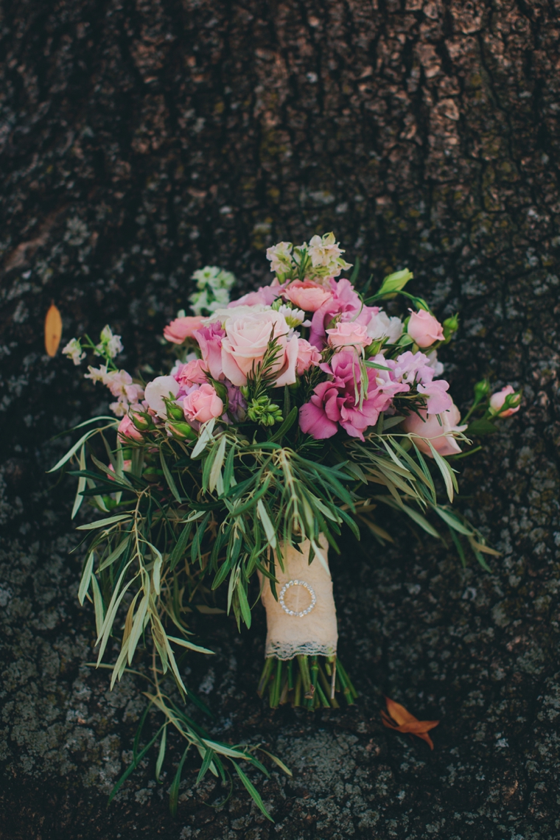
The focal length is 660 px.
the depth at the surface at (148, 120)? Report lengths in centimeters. 64.5 cm.
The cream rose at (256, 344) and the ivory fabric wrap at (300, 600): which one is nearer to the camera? The cream rose.
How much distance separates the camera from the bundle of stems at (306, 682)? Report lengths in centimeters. 52.1 cm.
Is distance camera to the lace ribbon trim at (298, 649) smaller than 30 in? Yep.
